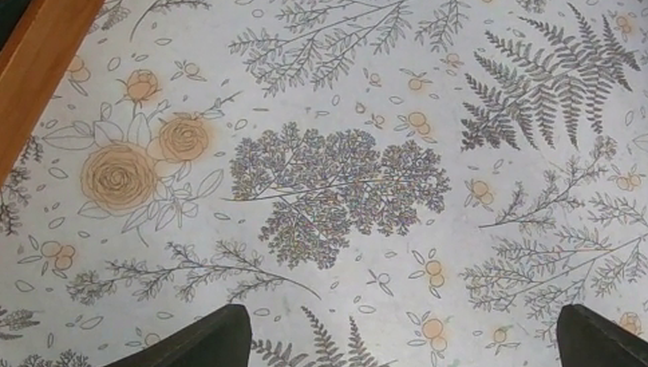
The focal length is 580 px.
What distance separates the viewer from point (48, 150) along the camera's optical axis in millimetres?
342

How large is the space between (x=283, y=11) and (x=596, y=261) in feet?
0.844

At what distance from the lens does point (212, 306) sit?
325 mm

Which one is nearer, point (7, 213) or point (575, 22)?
point (7, 213)

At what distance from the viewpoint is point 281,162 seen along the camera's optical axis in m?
0.352

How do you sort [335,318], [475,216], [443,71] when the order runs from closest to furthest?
[335,318]
[475,216]
[443,71]

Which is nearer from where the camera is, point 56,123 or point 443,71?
point 56,123

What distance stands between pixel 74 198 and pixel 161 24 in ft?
0.376

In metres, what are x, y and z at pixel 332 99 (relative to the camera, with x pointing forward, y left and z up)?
(0.366, -0.007, 0.051)

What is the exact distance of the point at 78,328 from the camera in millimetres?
316

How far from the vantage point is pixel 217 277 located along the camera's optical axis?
0.330 meters

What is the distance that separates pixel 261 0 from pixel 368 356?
22.9 cm

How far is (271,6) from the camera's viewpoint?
38.0 cm

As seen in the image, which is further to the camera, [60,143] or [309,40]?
[309,40]

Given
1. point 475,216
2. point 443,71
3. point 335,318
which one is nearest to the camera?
point 335,318

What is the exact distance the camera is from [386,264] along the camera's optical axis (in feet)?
1.115

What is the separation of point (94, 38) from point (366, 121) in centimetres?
16.3

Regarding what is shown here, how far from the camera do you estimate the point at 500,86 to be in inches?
14.99

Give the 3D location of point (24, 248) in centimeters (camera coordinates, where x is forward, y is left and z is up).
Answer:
(32.6, 15.5, -3.5)

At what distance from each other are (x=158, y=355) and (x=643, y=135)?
0.380 m

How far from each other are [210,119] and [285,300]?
11.5 centimetres

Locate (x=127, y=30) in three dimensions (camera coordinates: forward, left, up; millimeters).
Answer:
(366, 112, 88)

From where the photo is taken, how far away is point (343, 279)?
335 millimetres
